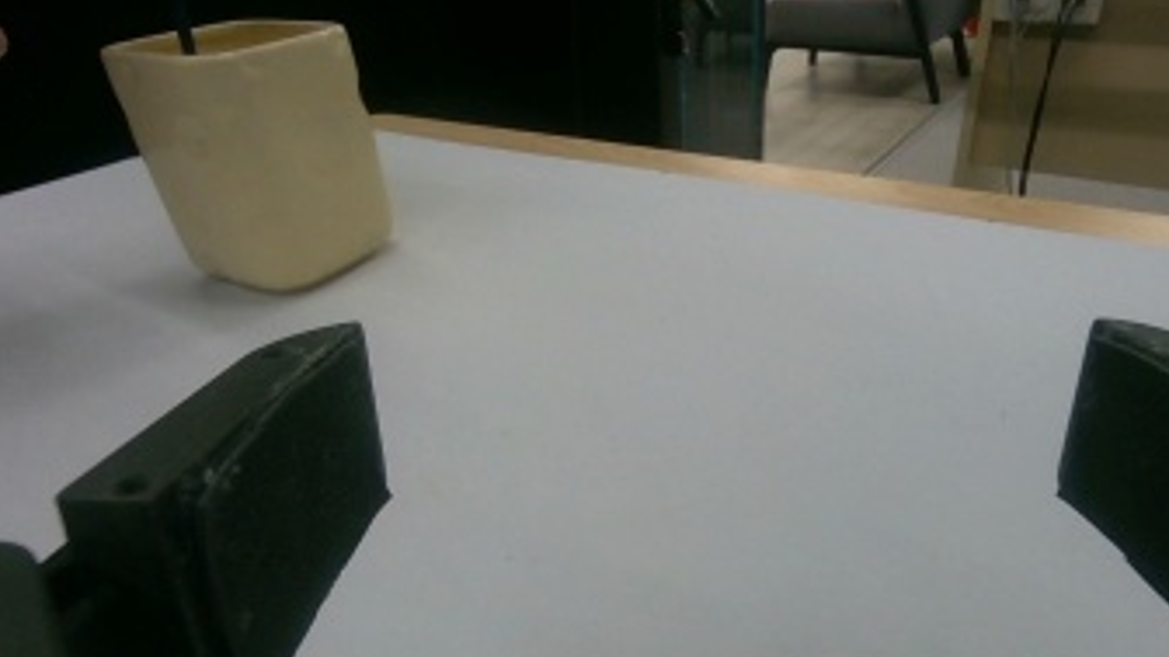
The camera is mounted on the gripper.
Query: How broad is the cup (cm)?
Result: About 10.1 centimetres
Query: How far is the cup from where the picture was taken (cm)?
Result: About 32.6 centimetres
